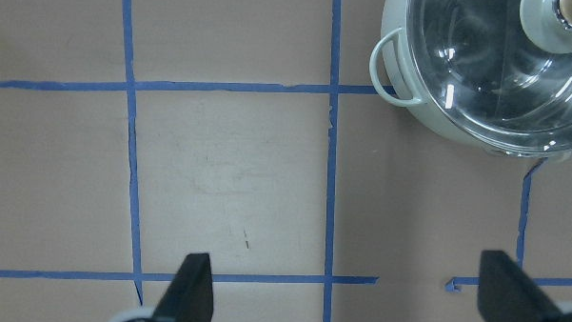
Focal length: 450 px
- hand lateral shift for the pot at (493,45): right 0.160 meters
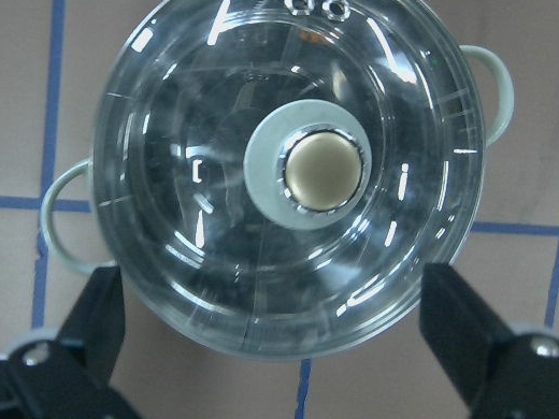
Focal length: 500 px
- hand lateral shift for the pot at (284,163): right 0.010 meters
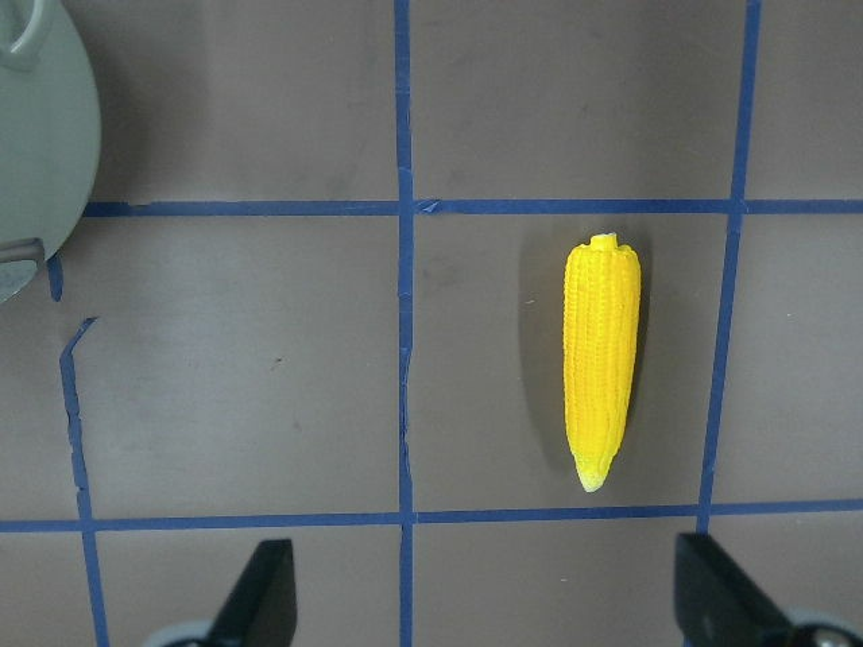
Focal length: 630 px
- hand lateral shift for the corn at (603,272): right 0.096 meters
